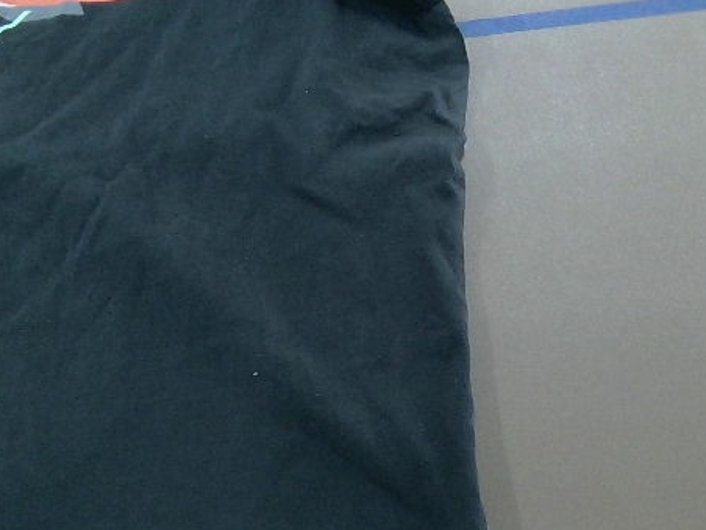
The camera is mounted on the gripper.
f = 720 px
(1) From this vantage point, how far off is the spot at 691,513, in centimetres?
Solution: 28.4 cm
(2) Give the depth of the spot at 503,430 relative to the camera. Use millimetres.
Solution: 306 mm
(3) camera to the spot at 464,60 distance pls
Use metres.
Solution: 0.370 m
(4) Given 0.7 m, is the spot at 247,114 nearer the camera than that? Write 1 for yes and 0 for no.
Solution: 1
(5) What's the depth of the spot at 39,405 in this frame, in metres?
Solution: 0.334 m
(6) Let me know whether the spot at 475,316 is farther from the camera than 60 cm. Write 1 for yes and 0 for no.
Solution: 0
